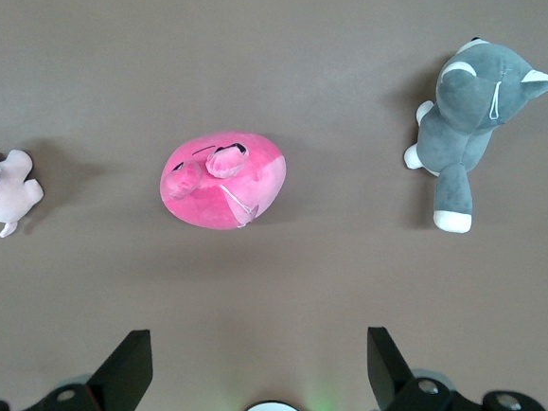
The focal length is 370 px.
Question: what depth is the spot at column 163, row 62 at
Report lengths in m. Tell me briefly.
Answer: The range from the camera to the spot at column 163, row 62 is 0.605 m.

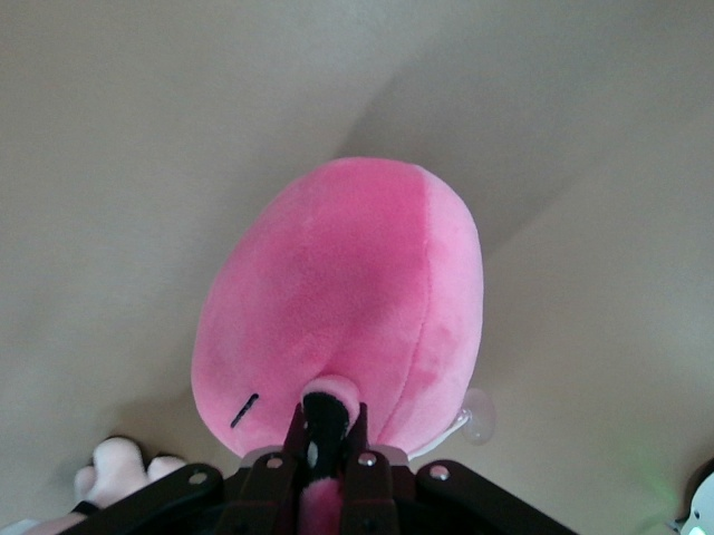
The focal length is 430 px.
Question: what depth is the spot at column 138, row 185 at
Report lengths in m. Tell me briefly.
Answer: The range from the camera to the spot at column 138, row 185 is 0.337 m.

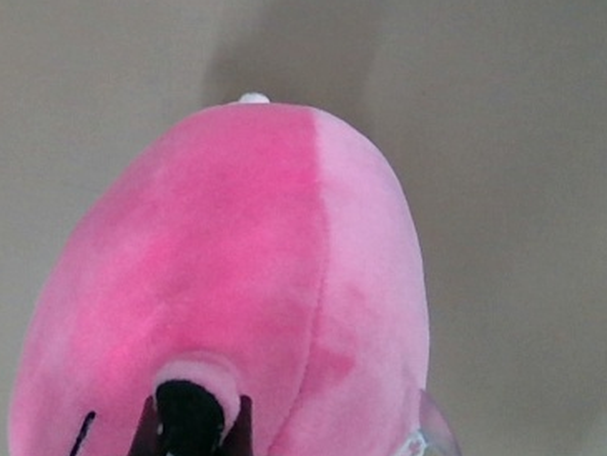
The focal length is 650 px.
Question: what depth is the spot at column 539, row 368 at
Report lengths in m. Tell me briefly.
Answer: The range from the camera to the spot at column 539, row 368 is 0.630 m.

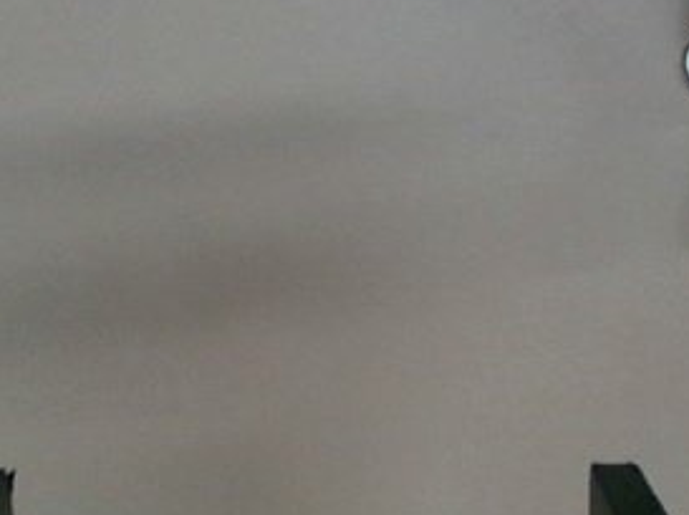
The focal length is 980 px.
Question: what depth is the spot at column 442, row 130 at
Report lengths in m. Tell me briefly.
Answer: The range from the camera to the spot at column 442, row 130 is 0.627 m.

